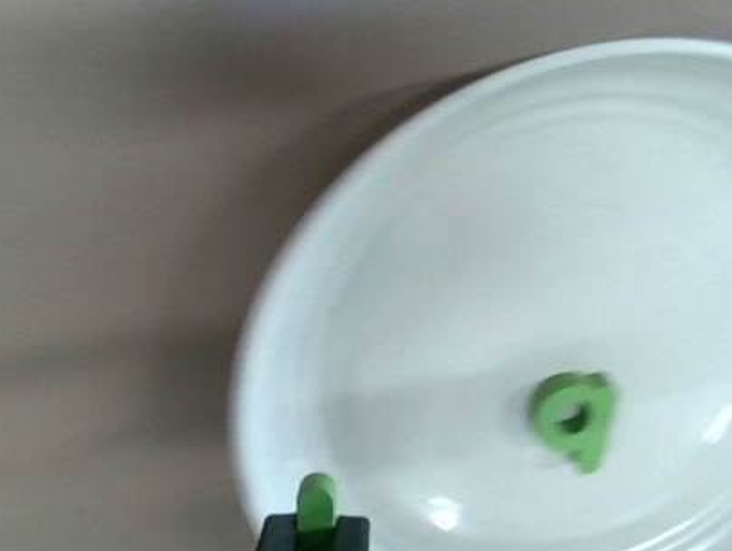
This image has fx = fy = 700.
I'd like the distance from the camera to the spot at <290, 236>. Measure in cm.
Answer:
~18.9cm
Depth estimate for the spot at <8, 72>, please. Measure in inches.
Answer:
~6.6in
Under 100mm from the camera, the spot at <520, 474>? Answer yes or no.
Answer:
No
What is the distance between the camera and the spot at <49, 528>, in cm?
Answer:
~22.0cm
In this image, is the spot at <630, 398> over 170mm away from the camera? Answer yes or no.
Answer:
Yes
